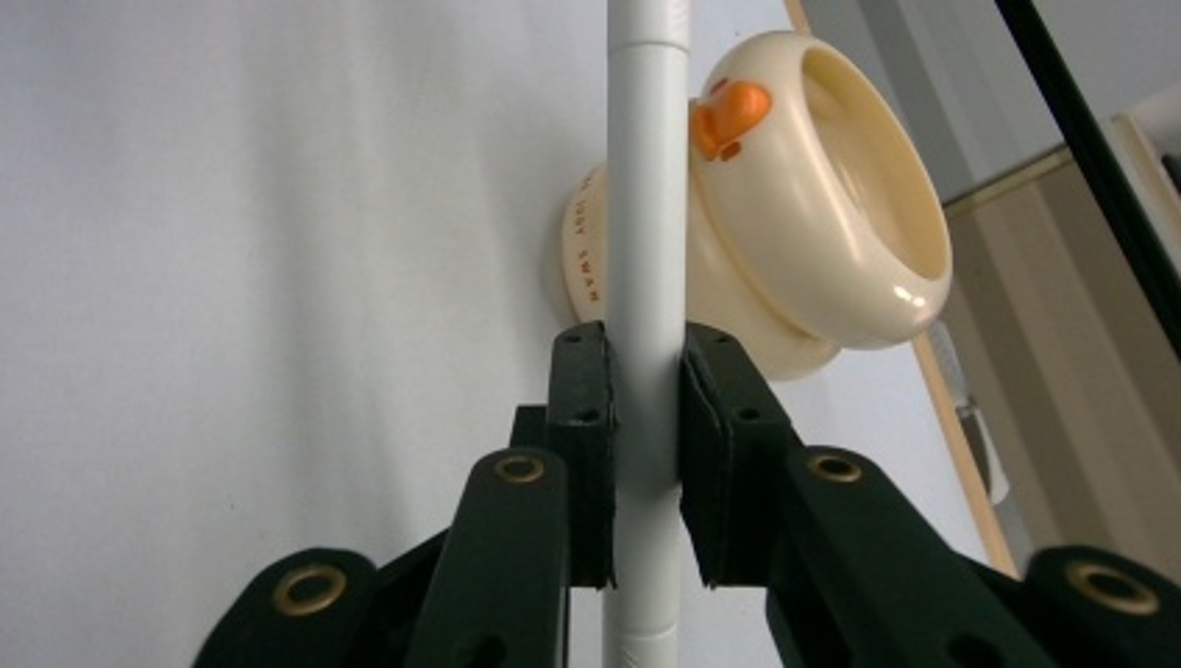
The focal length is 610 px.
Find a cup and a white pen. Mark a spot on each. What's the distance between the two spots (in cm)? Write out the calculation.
Cup: pixel (811, 226), depth ≈ 15.0 cm
White pen: pixel (647, 210), depth ≈ 9.0 cm
Difference in the image plane ≈ 4.7 cm
Depth difference = 15.0 − 9.0 = 6.0 cm
Distance = √(difference in the image plane² + depth difference²) = √(4.7² + 6.0²) = 7.6 cm
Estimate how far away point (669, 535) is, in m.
0.096
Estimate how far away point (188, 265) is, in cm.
14.2
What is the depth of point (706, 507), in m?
0.081
